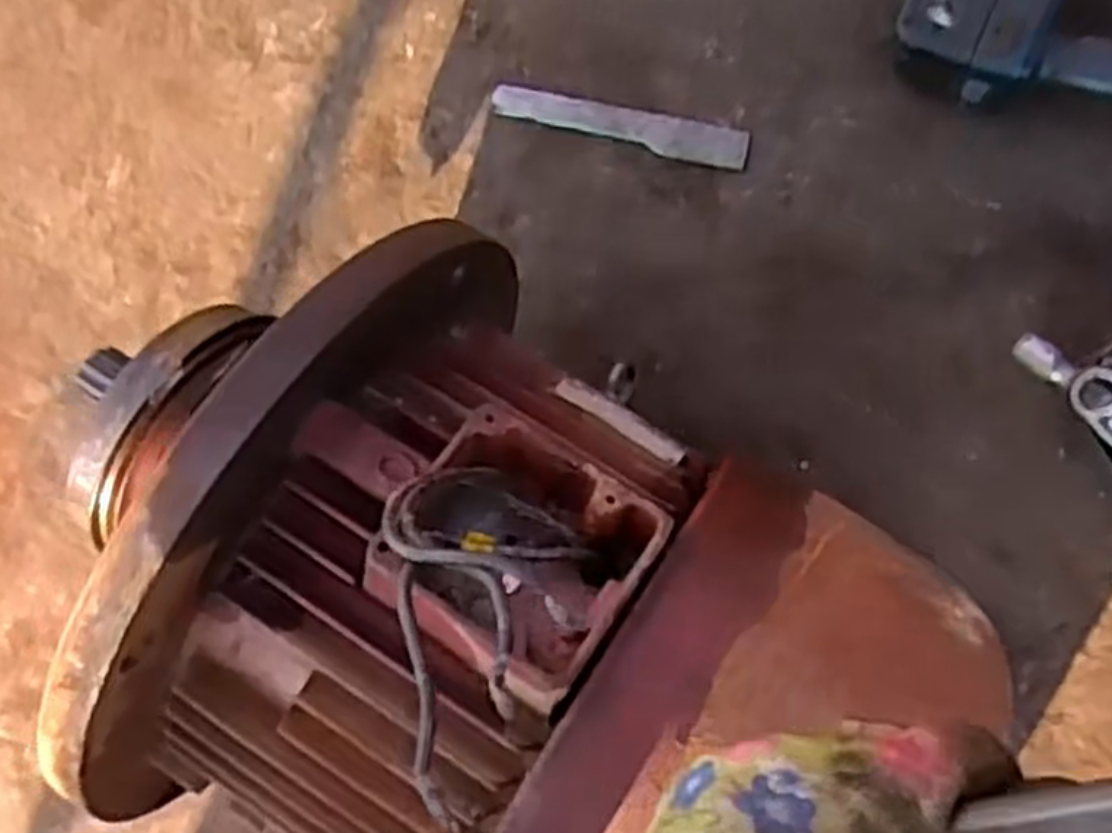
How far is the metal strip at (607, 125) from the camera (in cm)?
77.0
